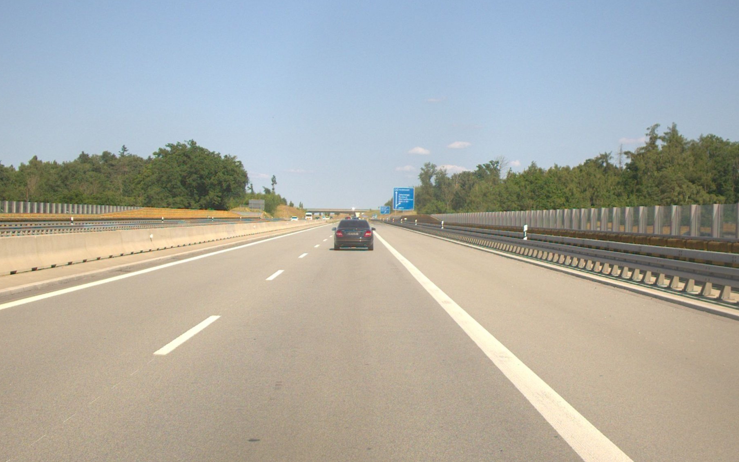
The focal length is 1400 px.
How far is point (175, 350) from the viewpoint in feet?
51.7

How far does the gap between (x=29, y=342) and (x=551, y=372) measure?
6.59 meters

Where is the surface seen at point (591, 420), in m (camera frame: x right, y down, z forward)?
(1.67, 1.42, 10.51)

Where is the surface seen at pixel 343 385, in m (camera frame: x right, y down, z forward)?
(-0.23, 1.38, 12.59)

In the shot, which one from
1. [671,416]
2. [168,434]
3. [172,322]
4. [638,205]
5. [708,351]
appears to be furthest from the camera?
[638,205]

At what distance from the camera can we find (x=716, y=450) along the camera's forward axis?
30.0 ft

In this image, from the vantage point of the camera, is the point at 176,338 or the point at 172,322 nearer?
the point at 176,338

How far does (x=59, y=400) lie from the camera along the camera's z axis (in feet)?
38.0

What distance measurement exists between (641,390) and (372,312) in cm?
1001

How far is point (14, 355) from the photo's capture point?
15.3 m

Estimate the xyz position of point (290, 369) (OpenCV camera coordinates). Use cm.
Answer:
(-79, 137, 1388)

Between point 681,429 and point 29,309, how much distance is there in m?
15.0

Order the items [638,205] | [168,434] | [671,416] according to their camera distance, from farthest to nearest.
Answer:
[638,205]
[671,416]
[168,434]

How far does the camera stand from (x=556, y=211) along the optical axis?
5797cm

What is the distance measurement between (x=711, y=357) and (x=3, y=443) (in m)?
8.42

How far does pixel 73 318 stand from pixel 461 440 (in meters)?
12.0

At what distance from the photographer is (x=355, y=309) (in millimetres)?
22420

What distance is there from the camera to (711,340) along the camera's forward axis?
1715 cm

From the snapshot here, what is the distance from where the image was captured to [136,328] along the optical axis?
1872 cm

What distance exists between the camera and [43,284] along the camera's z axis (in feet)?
92.9

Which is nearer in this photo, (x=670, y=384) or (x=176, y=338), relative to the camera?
(x=670, y=384)

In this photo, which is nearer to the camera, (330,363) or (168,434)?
(168,434)

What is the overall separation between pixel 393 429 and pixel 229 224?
6720 cm
